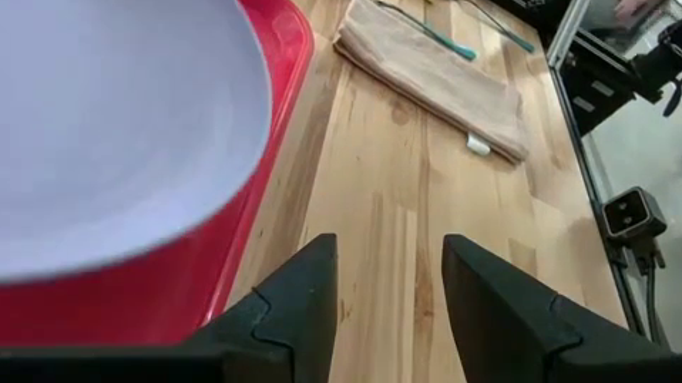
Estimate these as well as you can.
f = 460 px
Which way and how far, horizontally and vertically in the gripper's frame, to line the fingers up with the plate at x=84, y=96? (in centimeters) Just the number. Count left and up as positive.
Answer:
[12.1, 2.3]
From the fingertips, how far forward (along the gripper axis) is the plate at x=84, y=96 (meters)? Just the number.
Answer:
0.091
